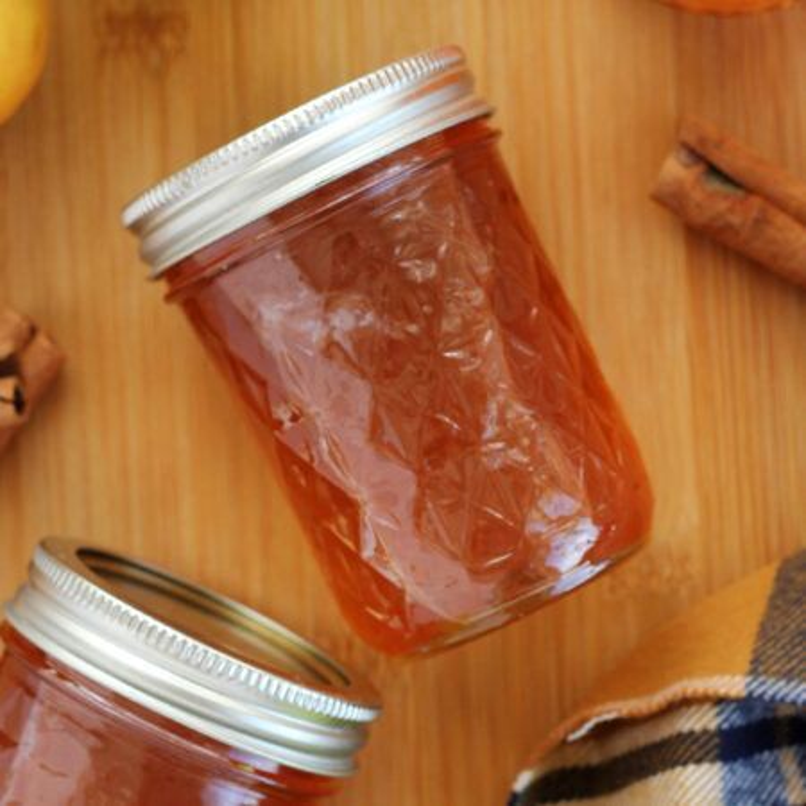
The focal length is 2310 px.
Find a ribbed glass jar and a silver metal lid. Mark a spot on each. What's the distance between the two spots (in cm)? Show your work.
Ribbed glass jar: pixel (405, 355), depth: about 43.2 cm
Silver metal lid: pixel (192, 658), depth: about 42.2 cm
Difference in the image plane: about 6.8 cm
Depth difference = 43.2 - 42.2 = 1.0 cm
Straight-line distance = sqrt(difference in the image plane^2 + depth difference^2) = sqrt(6.8^2 + 1.0^2) = 6.9 cm
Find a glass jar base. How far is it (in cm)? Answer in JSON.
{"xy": [522, 604], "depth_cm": 44.8}
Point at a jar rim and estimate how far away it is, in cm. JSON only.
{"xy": [301, 153], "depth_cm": 42.0}
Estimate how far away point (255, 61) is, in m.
0.487
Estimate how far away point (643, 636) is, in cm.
48.7
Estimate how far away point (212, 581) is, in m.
0.488
